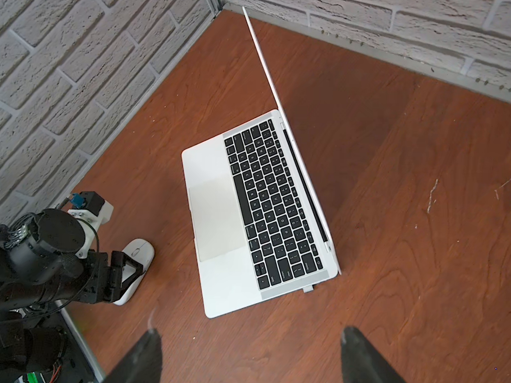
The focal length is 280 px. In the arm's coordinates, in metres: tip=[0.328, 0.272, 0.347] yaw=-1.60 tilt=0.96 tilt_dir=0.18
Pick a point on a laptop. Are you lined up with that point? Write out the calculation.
Laptop: pixel (263, 241)
Spot straight below the gripper: (326, 339)
Gap right in the picture ≈ -0.087 m
Gap up in the picture ≈ 0.135 m
Picture right, in the arm's axes = (cos(yaw), sin(yaw)) = (cos(-1.60), sin(-1.60)) = (-0.029, -1.000)
Picture up, in the arm's axes = (-sin(yaw), cos(yaw)) = (1.000, -0.029)
Move = gap right × picture right + gap up × picture up = -0.087 × (-0.029, -1.000) + 0.135 × (1.000, -0.029) = (0.138, 0.083) m
Goal = tip + move = (0.328, 0.272) + (0.138, 0.083) = (0.466, 0.355) m
Distance to move = √(0.138² + 0.083²) = 0.161 m
Lined up (within 0.02 m)? 0.161 ≥ 0.02, so no
